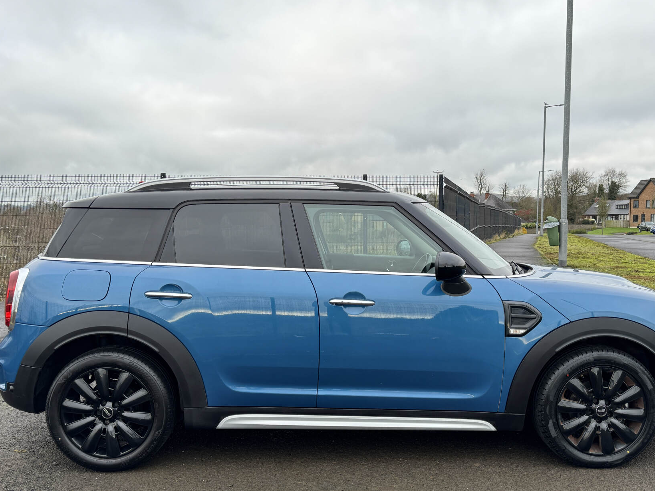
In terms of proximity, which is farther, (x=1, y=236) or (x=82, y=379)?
(x=1, y=236)

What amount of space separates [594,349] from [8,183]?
32.7 feet

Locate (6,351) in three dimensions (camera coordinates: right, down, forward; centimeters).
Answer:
(-192, 64, 351)

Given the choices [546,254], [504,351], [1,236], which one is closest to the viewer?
[504,351]

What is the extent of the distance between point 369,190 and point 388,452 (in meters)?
1.70

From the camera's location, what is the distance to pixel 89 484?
3.32m

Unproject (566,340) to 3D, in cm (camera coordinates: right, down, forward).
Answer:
(137, 55, 324)

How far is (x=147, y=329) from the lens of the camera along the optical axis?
337cm

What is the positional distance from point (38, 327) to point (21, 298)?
0.72ft

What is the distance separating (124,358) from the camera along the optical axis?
3.41 m

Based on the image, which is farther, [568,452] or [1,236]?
[1,236]

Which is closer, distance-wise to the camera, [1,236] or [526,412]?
[526,412]

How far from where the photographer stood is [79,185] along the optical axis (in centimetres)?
1001

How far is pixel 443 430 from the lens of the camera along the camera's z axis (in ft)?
11.0

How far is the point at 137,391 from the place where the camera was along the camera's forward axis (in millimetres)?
3452

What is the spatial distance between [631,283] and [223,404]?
109 inches

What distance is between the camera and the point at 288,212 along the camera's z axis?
359 centimetres

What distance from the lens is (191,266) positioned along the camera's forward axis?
3.49 m

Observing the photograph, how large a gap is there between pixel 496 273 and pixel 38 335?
9.00ft

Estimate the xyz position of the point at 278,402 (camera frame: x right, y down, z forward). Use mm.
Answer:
(-288, 922, 3356)

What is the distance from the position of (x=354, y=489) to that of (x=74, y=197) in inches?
336

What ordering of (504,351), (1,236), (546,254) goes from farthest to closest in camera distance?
1. (546,254)
2. (1,236)
3. (504,351)

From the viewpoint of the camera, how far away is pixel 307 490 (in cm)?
318
